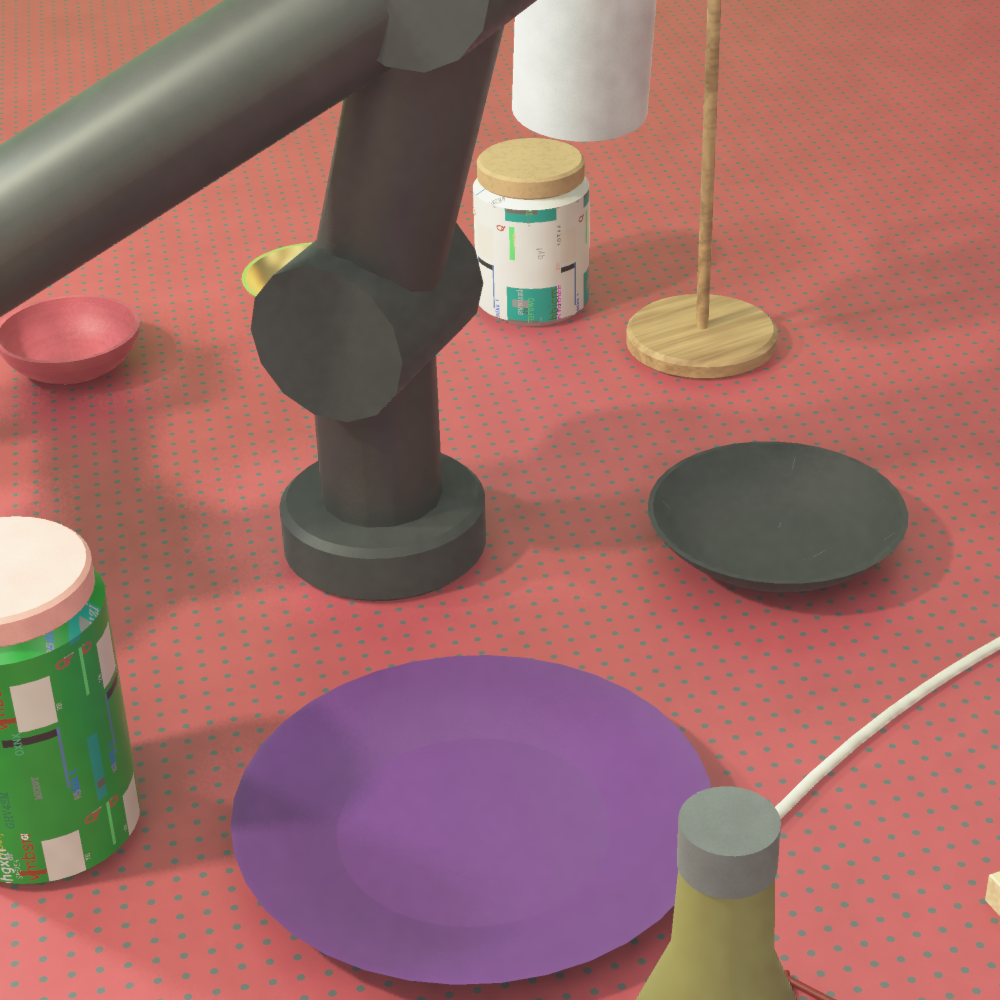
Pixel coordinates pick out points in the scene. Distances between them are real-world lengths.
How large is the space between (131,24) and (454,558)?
0.99m

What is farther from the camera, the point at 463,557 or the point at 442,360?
the point at 442,360

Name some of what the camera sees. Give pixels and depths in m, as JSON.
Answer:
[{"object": "jar", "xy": [532, 231], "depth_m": 1.275}, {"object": "plate", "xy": [467, 819], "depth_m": 0.904}]

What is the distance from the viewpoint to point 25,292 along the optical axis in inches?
35.97

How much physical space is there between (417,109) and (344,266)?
0.309 feet

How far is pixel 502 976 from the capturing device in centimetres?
80.2

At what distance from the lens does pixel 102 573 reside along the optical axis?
1.09 m

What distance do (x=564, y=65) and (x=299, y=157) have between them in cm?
55.1

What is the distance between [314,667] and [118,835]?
0.523 ft

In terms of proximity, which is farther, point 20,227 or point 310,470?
point 310,470

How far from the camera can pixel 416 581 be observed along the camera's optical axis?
105.0cm

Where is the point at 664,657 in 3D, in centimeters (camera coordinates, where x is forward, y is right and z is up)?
(101.0, 8.6, -8.2)

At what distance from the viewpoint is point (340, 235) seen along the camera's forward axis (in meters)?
0.96

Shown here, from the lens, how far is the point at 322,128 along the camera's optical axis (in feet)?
5.33

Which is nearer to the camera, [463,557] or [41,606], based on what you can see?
[41,606]

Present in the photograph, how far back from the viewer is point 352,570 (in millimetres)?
1043

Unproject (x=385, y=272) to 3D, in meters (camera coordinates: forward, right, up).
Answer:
(0.965, -0.057, 0.113)

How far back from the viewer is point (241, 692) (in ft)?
3.26
